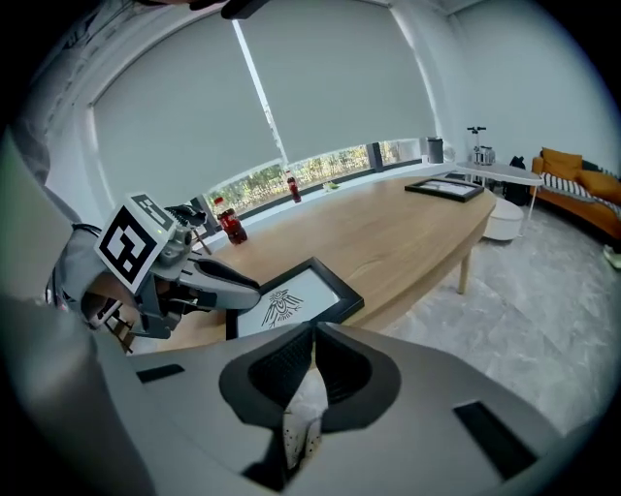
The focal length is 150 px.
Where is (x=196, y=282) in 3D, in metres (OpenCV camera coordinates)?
(-0.129, 0.037, 0.136)

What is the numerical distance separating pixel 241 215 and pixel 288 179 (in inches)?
22.84

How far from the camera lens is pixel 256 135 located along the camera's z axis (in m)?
0.927

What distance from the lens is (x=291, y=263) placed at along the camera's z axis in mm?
275

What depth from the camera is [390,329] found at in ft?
1.627

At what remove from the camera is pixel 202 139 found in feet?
2.726

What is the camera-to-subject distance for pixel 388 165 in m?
1.355

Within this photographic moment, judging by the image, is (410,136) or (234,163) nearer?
(234,163)

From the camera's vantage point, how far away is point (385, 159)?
4.611ft

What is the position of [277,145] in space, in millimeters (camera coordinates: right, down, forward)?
(-277, -815, 1001)

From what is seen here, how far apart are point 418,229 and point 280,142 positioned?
1188 mm

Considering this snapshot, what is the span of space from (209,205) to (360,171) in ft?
4.951

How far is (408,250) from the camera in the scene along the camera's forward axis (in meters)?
0.207

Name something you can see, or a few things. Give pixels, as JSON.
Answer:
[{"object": "orange sofa", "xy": [582, 184]}, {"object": "white stool", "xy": [505, 218]}]

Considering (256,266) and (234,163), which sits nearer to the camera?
(256,266)

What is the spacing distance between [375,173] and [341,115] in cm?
64.2

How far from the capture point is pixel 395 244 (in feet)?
0.750

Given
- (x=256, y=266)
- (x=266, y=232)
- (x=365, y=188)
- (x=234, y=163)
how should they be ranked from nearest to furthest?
(x=256, y=266)
(x=266, y=232)
(x=365, y=188)
(x=234, y=163)
